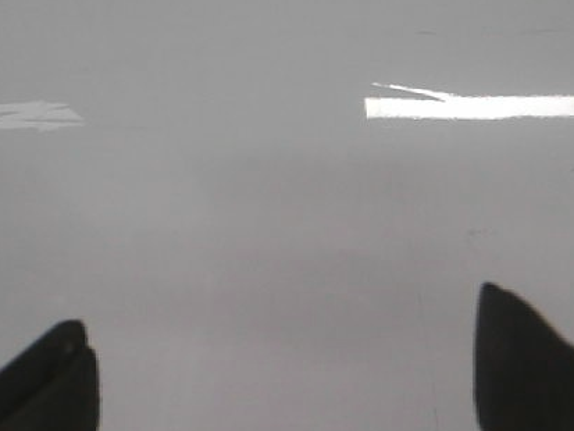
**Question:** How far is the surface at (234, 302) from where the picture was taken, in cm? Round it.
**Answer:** 37 centimeters

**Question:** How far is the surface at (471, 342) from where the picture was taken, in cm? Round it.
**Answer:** 35 centimeters

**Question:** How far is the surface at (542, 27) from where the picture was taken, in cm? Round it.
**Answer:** 33 centimeters

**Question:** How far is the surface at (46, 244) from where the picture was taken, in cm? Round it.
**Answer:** 39 centimeters

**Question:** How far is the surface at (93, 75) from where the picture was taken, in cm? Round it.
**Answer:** 37 centimeters

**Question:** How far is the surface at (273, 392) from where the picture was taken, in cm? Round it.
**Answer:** 37 centimeters

